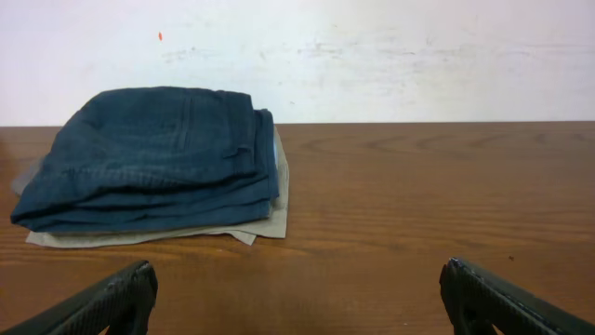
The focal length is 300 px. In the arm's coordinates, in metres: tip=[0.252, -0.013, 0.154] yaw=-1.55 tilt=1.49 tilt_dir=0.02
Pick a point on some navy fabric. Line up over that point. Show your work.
Navy fabric: pixel (158, 164)
Going straight down, the gripper lands: below the picture
Offset right in the picture ~ -0.142 m
Offset up in the picture ~ 0.201 m
Picture right, in the arm's axes = (cos(yaw), sin(yaw)) = (cos(-1.55), sin(-1.55)) = (0.021, -1.000)
Picture up, in the arm's axes = (-sin(yaw), cos(yaw)) = (1.000, 0.021)
Move = offset right * picture right + offset up * picture up = -0.142 * (0.021, -1.000) + 0.201 * (1.000, 0.021) = (0.198, 0.146) m
New position = tip + move = (0.252, -0.013) + (0.198, 0.146) = (0.450, 0.133) m
Length of the move = sqrt(0.198**2 + 0.146**2) = 0.246 m
Lined up before moving (within 0.02 m)? 0.246 >= 0.02, so no
